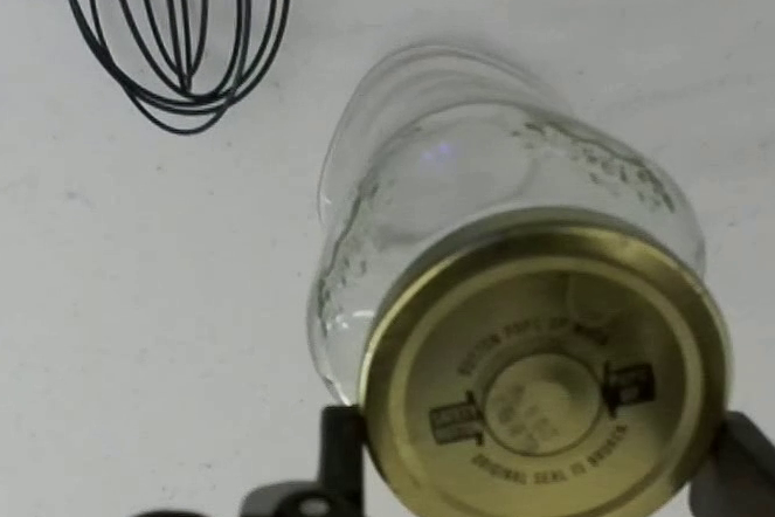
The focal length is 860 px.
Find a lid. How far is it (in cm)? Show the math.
Location: (546, 367)
Edge pixels: (361, 381), (727, 381)
Size in the image = 727 − 361 = 366 px
Physical size ≈ 6.4 cm
Distance from the camera = focal length × physical size ÷ size in the image = 860 × 6.4 ÷ 366 = 15.0 cm
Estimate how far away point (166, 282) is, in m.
0.326
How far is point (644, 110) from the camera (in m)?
0.301
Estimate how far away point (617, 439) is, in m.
0.153
